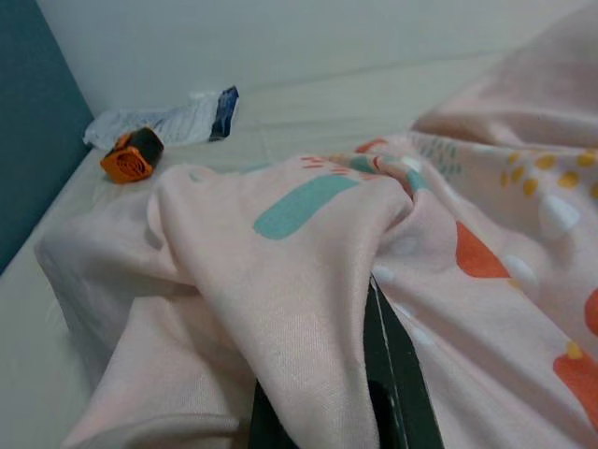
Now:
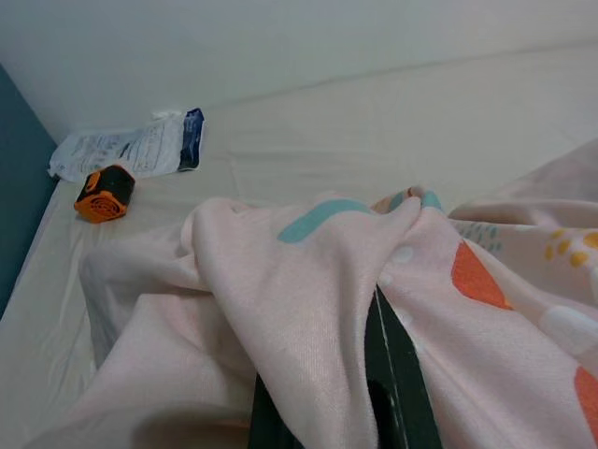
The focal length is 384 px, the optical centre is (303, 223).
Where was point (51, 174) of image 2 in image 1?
[85, 142]
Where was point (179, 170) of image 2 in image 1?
[210, 140]
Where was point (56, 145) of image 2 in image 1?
[94, 118]
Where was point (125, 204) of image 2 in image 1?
[151, 165]
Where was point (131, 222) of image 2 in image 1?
[155, 182]
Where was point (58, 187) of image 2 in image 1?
[90, 154]
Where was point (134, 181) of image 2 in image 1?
[162, 147]
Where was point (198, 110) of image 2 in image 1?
[234, 89]
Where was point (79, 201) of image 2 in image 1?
[106, 158]
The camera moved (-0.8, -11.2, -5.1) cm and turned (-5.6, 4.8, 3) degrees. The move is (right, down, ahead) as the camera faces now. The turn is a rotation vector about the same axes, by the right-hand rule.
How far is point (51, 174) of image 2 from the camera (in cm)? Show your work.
Match in image 1: (85, 142)
Lens distortion: small
Without the rotation = (85, 142) rotated by (5.6, -4.8, -3) degrees = (28, 110)
Parallax in y = 110 - 174 = -64 px
Pixels from centre = 110 - 223 = -113 px
Depth = (focal length × move down - pixels from centre × move ahead) / parallax = (384 × (-11.2) - (-113) × (-5.1)) / (-64) = (-4300.8 - 576.3) / (-64) = -4877.1 / (-64) = 76.2 cm
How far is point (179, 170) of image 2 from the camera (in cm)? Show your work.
Match in image 1: (210, 140)
Lens distortion: small
Without the rotation = (210, 140) rotated by (5.6, -4.8, -3) degrees = (167, 103)
Parallax in y = 103 - 170 = -67 px
Pixels from centre = 103 - 223 = -120 px
Depth = (focal length × move down - pixels from centre × move ahead) / parallax = (384 × (-11.2) - (-120) × (-5.1)) / (-67) = (-4300.8 - 612) / (-67) = -4912.8 / (-67) = 73.3 cm
